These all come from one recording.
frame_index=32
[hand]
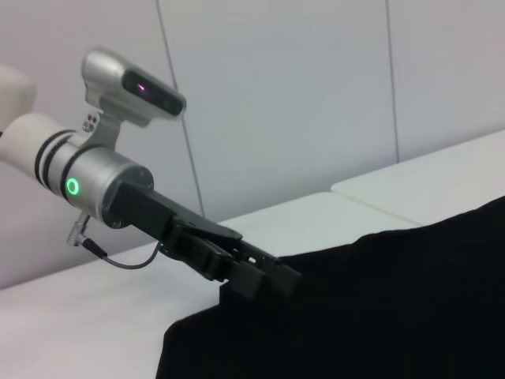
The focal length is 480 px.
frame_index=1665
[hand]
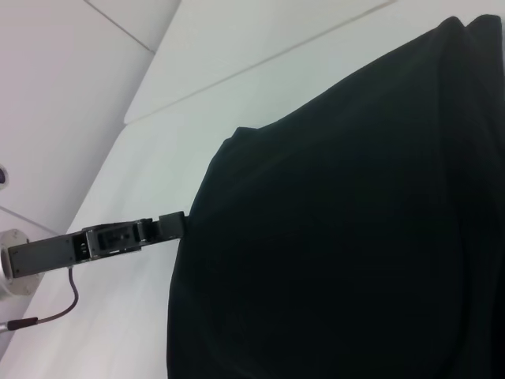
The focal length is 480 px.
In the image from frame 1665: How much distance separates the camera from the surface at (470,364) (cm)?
about 21.7 centimetres
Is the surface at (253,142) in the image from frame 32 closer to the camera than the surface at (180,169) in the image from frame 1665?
no
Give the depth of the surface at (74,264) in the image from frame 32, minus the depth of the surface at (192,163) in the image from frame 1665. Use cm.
21.3 centimetres
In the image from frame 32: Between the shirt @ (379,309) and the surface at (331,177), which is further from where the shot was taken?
the surface at (331,177)
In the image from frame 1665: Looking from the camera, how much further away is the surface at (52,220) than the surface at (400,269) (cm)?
about 60.3 centimetres
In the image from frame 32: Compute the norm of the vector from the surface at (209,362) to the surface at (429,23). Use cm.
about 76.1 centimetres
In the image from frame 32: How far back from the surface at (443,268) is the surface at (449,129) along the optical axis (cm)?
about 48.4 centimetres
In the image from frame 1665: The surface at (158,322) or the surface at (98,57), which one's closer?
the surface at (158,322)
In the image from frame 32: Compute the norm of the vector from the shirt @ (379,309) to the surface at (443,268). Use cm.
about 10.0 centimetres
